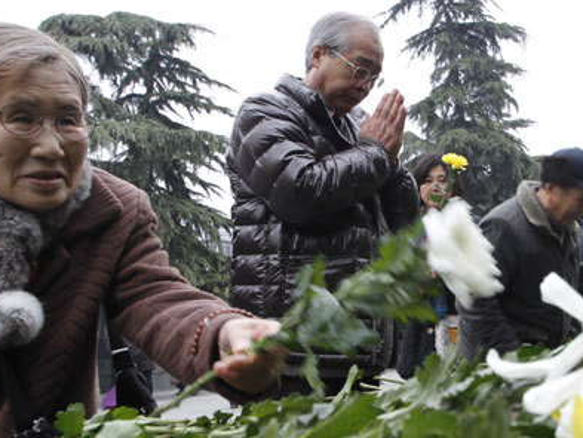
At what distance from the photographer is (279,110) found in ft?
8.89

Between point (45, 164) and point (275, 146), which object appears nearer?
point (45, 164)

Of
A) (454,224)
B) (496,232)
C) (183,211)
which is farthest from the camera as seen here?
(183,211)

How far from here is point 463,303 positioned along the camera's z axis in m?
0.73

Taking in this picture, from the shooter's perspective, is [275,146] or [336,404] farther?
[275,146]

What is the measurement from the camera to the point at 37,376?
1795mm

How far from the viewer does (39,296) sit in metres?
1.82

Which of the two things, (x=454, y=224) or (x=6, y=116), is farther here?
(x=6, y=116)

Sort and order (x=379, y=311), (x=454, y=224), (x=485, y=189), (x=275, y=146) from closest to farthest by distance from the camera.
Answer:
1. (x=454, y=224)
2. (x=379, y=311)
3. (x=275, y=146)
4. (x=485, y=189)

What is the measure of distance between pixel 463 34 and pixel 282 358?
22.6 metres

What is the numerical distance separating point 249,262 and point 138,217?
844 millimetres

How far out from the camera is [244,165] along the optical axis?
2.68 meters

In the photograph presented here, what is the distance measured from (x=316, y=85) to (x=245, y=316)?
4.97 feet

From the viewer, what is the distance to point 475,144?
20.2m

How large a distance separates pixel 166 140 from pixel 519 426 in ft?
51.2

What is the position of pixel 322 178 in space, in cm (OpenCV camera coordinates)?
(11, -13, 250)

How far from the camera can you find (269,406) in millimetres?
962

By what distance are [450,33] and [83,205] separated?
2176 cm

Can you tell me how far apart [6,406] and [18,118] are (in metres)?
0.63

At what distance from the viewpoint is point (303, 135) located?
2691mm

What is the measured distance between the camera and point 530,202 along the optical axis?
3358 mm

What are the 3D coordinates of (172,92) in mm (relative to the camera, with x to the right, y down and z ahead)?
(-2553, -2747, 17173)

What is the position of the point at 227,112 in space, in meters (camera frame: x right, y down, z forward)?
(-1.38, -2.36, 17.23)
